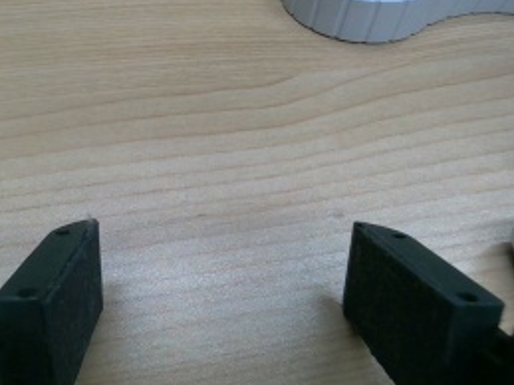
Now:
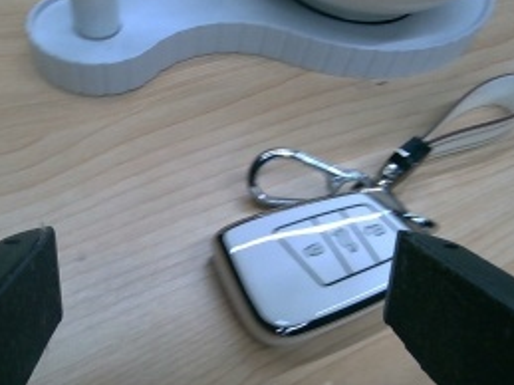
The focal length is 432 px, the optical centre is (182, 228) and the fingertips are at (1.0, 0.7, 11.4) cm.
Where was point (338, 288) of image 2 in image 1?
out of view
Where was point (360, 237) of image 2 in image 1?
out of view
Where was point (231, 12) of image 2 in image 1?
out of view
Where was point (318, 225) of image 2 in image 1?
out of view
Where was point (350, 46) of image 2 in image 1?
out of view
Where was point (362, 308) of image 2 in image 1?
out of view
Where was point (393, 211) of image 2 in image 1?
out of view
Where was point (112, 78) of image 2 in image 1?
[380, 21]
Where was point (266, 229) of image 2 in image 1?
out of view
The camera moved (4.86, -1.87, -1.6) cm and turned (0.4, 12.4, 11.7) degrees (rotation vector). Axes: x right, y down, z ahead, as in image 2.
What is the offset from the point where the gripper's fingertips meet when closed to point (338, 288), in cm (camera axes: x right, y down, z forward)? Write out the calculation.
In image 1: out of view, so can't triangulate
Depth by eye ≈ 12.5 cm
Right of the camera = (x − centre x) × depth ÷ focal length = (338 − 182) × 12.5 ÷ 432 = 4.5 cm
Down from the camera = (y − centre y) × depth ÷ focal length = (288 − 228) × 12.5 ÷ 432 = 1.7 cm
From the fingertips = (right, down, depth) − fingertips = (4.5, 1.7, 12.5) − (1.0, 0.7, 11.4) = (3.5, 1.0, 1.1) cm
Between the fingers? maybe
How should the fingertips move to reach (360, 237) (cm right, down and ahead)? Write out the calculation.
In image 1: out of view, so can't triangulate
Depth by eye ≈ 13.3 cm
Right of the camera = (x − centre x) × depth ÷ focal length = (360 − 182) × 13.3 ÷ 432 = 5.5 cm
Down from the camera = (y − centre y) × depth ÷ focal length = (237 − 228) × 13.3 ÷ 432 = 0.3 cm
From the fingertips = (right, down, depth) − fingertips = (5.5, 0.3, 13.3) − (1.0, 0.7, 11.4) = (4.5, -0.4, 1.9) cm
Between the fingers? no
